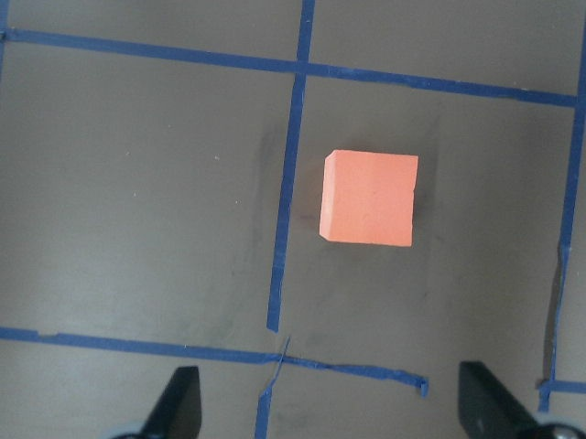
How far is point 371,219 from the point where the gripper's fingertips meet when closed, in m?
0.149

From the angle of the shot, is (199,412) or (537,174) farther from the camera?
(537,174)

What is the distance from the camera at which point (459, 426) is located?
0.359m

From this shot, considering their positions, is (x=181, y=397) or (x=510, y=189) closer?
(x=181, y=397)

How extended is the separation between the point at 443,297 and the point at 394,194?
0.119 metres

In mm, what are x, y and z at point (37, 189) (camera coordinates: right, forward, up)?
(-206, 341, 25)

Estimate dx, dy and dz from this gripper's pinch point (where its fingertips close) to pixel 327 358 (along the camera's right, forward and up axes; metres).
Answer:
(0.015, 0.193, -0.057)

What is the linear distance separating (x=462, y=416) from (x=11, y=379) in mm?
358

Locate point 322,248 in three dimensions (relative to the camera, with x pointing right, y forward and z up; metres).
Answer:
(0.024, 0.350, -0.023)

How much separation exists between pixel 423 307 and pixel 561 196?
0.488 ft

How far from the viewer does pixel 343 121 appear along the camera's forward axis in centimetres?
34.6

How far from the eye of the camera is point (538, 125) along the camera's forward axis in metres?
0.351

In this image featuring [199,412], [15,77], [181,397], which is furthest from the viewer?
[15,77]

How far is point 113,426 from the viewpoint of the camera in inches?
13.77

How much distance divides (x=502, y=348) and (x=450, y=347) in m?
0.045

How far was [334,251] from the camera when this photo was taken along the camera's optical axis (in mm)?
350

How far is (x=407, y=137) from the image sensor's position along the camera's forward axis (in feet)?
1.142

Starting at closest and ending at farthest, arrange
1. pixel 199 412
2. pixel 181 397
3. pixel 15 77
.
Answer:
pixel 181 397, pixel 199 412, pixel 15 77

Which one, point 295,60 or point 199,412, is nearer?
point 199,412

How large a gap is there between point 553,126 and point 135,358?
1.296 feet

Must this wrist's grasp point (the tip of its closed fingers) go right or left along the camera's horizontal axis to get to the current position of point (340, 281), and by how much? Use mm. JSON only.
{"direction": "right", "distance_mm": 26}

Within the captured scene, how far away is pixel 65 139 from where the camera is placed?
34.0 centimetres

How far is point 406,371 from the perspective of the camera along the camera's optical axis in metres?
0.356

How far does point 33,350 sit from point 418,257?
32.6 cm

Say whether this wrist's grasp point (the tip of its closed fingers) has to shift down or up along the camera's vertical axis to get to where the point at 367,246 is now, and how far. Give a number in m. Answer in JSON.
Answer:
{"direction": "up", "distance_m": 0.037}

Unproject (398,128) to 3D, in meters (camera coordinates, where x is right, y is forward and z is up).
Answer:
(0.086, 0.348, 0.076)

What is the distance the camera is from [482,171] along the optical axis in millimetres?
351
